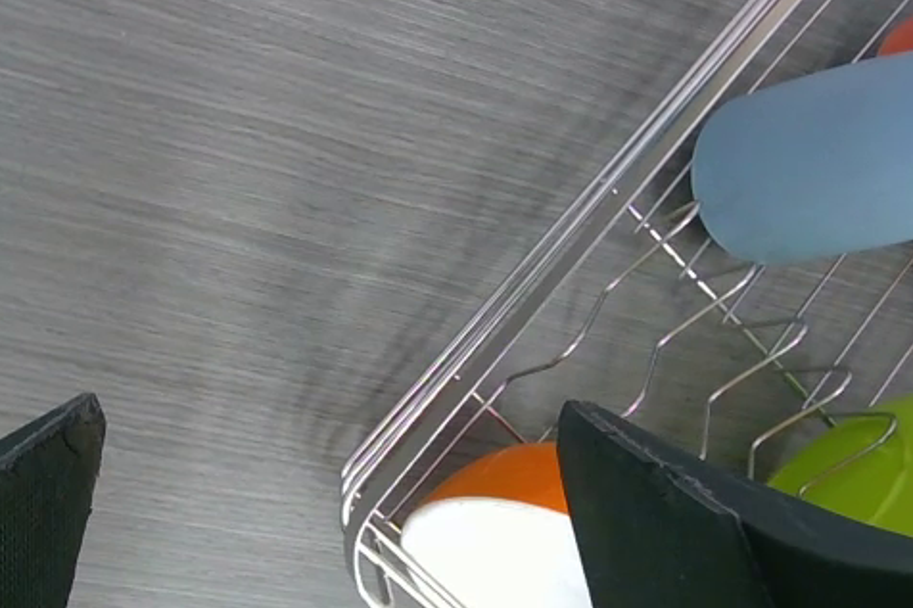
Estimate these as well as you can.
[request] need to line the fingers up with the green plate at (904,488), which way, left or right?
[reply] From what I can see, right.
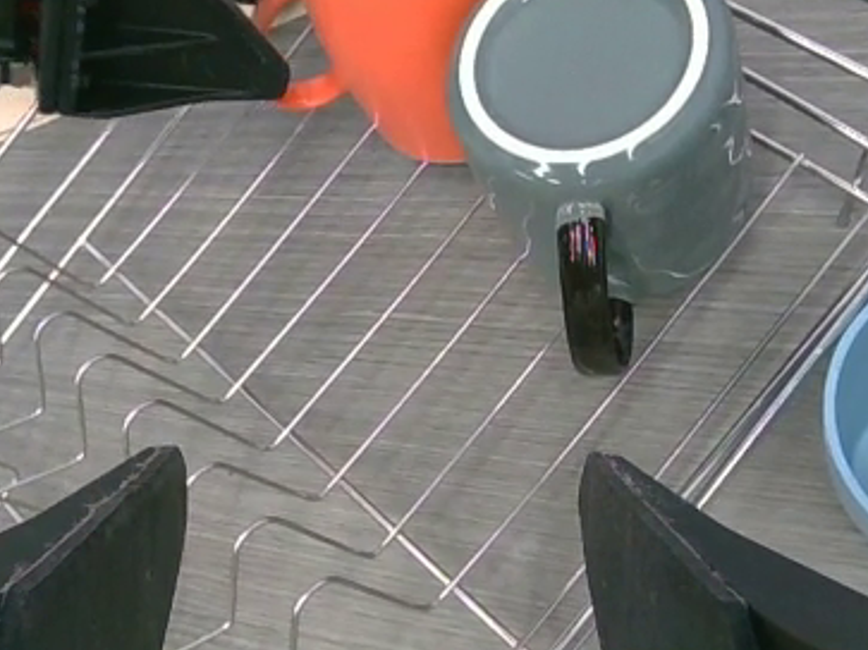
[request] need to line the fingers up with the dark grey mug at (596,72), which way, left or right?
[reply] From what I can see, right.
